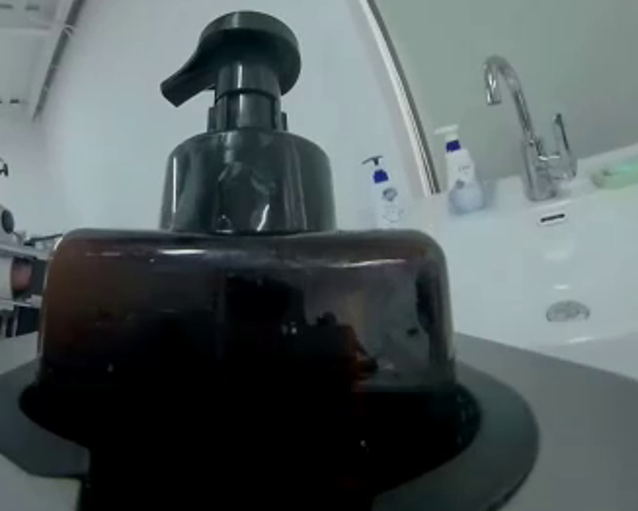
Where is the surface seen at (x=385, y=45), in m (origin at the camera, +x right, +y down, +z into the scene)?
(0.218, -0.568, 0.703)

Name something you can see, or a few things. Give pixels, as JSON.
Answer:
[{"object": "dark brown pump bottle", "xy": [242, 311]}]

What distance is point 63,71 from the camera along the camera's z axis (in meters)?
1.56

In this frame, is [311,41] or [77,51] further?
[77,51]

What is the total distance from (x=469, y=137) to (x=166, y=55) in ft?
3.82

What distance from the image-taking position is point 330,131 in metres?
0.72

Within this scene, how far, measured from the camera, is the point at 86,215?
1874 mm

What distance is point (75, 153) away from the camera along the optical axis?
1.73 meters

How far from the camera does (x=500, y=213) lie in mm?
530

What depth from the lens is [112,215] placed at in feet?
5.22

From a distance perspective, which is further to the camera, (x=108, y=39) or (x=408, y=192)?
(x=108, y=39)

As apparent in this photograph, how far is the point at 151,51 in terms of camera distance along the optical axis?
0.95m

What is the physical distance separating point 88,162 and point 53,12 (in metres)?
1.33

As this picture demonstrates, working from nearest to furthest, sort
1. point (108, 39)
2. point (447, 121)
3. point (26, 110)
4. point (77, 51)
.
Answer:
point (447, 121), point (108, 39), point (77, 51), point (26, 110)

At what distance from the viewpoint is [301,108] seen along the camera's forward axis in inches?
28.80

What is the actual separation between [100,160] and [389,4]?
1.86 m

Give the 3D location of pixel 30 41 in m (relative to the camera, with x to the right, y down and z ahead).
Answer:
(-2.482, -1.734, 1.299)

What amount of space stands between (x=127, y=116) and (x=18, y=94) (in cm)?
271.6
